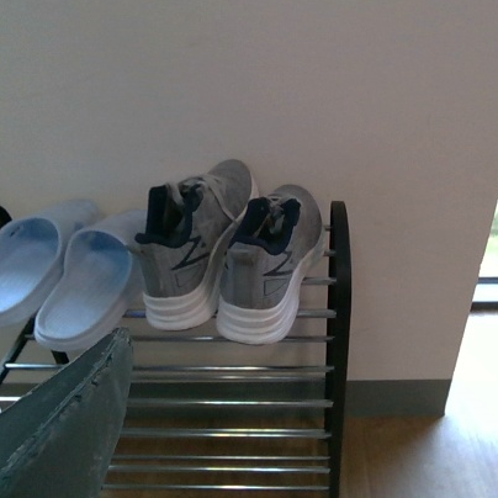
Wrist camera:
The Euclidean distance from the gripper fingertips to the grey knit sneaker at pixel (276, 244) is 35.8 centimeters.
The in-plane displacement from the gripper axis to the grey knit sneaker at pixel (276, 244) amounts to 2.8 centimeters to the left and 16.7 centimeters down.
